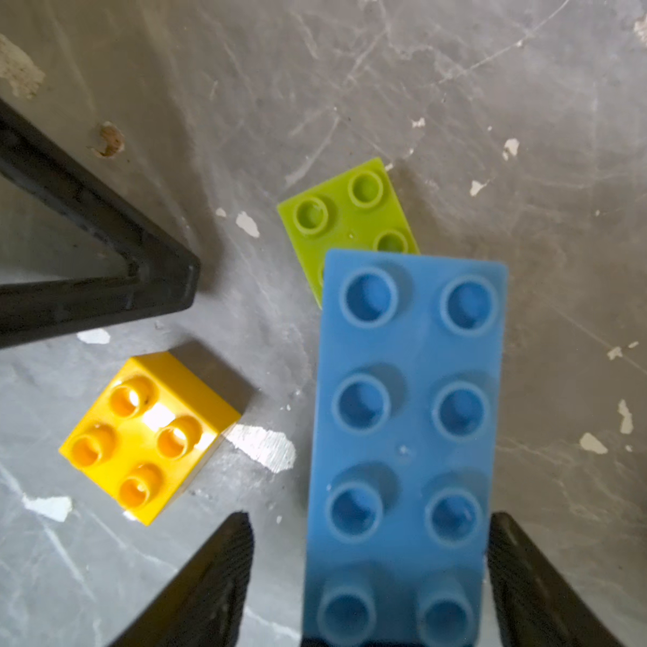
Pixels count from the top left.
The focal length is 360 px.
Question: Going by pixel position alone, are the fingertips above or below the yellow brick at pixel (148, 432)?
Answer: The fingertips appear below the yellow brick at pixel (148, 432) in the camera image.

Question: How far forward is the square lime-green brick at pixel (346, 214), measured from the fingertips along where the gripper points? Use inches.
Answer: 1.5 in forward.

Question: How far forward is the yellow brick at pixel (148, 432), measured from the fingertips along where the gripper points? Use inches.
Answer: 0.5 in forward.

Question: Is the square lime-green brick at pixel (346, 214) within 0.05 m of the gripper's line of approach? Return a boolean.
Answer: False

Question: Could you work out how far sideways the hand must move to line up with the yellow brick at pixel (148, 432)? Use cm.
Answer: Roughly 6.0 cm left for the yellow brick at pixel (148, 432).

